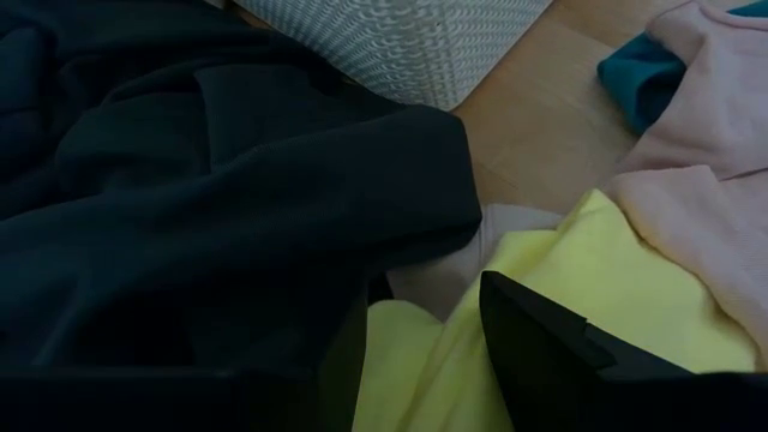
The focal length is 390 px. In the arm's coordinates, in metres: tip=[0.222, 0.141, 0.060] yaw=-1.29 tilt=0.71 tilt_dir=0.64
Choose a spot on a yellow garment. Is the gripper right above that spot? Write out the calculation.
Yellow garment: pixel (585, 263)
Going straight down, the gripper lands at: (450, 301)
Gap right in the image: about 0.047 m
Gap up in the image: about 0.007 m
Image right, in the arm's axes = (cos(yaw), sin(yaw)) = (cos(-1.29), sin(-1.29)) = (0.277, -0.961)
Image up, in the arm's axes = (-sin(yaw), cos(yaw)) = (0.961, 0.277)
Move = gap right * image right + gap up * image up = 0.047 * (0.277, -0.961) + 0.007 * (0.961, 0.277) = (0.020, -0.043) m
Target = tip + move = (0.222, 0.141) + (0.020, -0.043) = (0.242, 0.098) m
Length of the move = sqrt(0.020^2 + (-0.043)^2) = 0.047 m
Lined up (within 0.02 m)? 0.047 >= 0.02, so no
